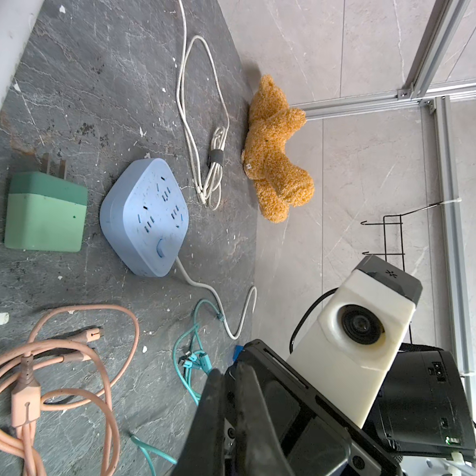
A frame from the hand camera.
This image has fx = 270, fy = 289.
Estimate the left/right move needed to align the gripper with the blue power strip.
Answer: That's 8 cm to the left.
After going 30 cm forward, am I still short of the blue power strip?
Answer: Nope
